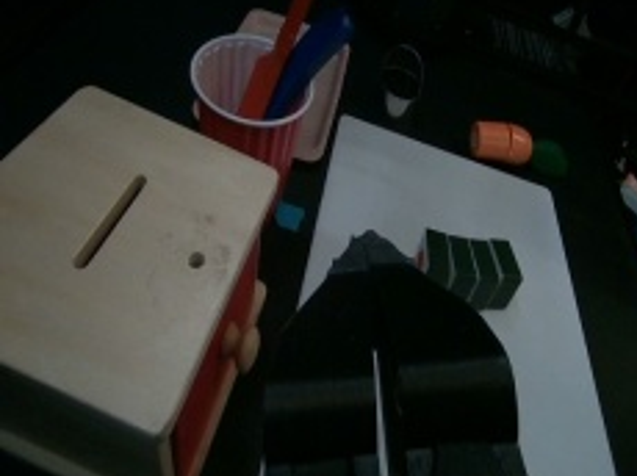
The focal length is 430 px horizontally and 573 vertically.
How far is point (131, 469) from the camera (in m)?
0.23
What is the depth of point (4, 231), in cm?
22.7
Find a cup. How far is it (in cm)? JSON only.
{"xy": [220, 70], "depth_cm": 38.7}
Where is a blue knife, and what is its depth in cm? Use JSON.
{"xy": [328, 34], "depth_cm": 34.5}
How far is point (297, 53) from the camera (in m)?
0.37
